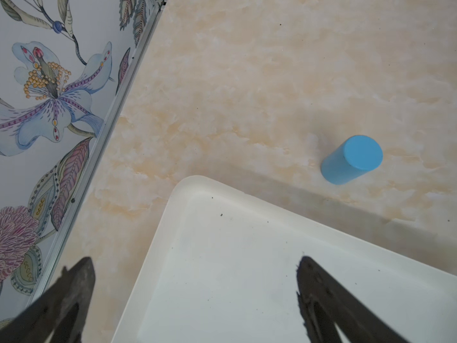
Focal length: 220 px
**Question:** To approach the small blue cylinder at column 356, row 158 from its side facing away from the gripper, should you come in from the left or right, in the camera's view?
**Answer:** Right.

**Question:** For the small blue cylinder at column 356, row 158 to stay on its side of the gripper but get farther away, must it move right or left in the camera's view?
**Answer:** Right.

